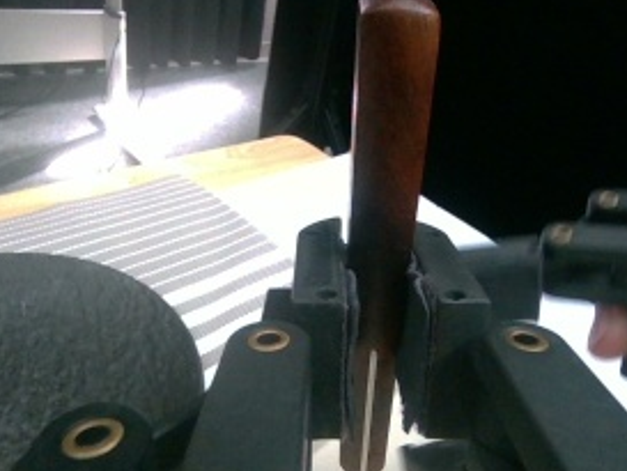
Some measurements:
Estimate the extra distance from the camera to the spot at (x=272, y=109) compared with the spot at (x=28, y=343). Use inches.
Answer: 52.2 inches
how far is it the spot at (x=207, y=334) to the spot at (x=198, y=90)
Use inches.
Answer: 82.3 inches
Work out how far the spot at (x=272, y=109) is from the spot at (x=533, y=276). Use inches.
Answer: 60.8 inches
